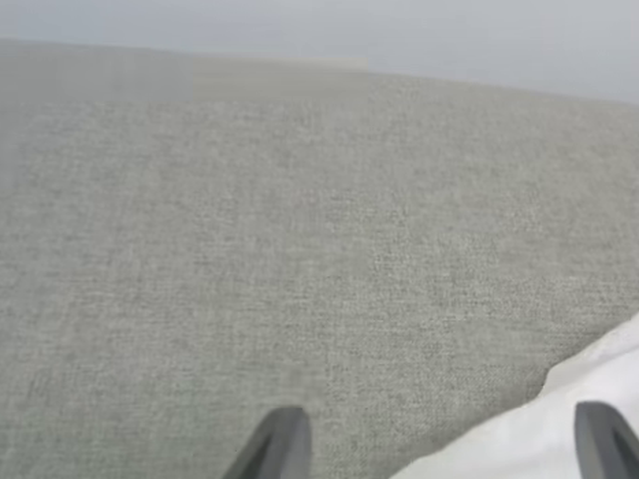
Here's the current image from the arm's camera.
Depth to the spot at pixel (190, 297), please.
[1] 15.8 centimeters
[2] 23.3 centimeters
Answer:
2
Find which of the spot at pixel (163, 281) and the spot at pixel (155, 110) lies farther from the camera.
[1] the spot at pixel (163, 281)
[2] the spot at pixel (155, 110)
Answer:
2
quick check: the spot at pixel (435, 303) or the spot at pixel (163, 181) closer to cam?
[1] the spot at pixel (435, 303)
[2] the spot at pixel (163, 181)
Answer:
1
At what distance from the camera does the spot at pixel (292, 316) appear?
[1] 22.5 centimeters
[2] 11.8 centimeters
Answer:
1
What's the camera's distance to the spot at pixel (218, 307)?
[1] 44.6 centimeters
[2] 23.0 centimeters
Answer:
2
